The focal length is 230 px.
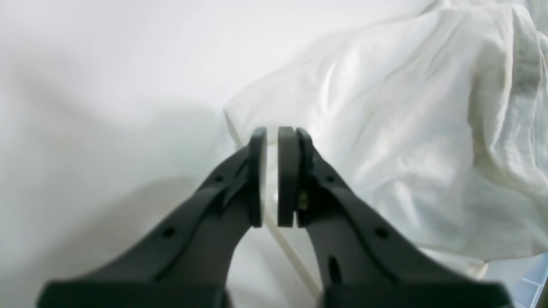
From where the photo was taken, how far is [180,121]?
0.159 metres

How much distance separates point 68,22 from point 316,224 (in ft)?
0.659

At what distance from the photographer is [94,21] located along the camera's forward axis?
152mm

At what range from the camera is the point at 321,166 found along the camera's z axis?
9.5 centimetres

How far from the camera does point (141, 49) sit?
156mm

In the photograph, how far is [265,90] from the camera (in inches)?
6.66

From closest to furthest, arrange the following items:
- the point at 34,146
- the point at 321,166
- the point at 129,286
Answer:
the point at 129,286, the point at 321,166, the point at 34,146

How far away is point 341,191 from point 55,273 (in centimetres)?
19.6

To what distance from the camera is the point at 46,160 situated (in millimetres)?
151

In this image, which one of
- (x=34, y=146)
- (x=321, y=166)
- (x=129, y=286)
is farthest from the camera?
(x=34, y=146)

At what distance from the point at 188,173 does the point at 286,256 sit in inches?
3.68

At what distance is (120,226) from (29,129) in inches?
3.41

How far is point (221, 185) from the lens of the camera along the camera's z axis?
3.33 inches

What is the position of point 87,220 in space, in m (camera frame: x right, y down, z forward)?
(-0.127, 0.043, 0.153)

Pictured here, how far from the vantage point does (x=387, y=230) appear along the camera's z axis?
6.4 centimetres

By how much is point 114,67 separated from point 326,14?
153mm

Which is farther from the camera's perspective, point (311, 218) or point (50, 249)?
point (50, 249)

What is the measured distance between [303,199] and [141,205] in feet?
0.390

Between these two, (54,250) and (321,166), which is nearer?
(321,166)

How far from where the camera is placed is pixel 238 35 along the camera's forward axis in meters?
0.164

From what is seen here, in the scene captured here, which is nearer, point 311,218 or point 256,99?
point 311,218

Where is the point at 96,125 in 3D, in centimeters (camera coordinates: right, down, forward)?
(-12.1, -2.0, 15.4)

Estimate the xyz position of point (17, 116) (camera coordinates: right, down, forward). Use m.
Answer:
(-0.170, -0.026, 0.148)
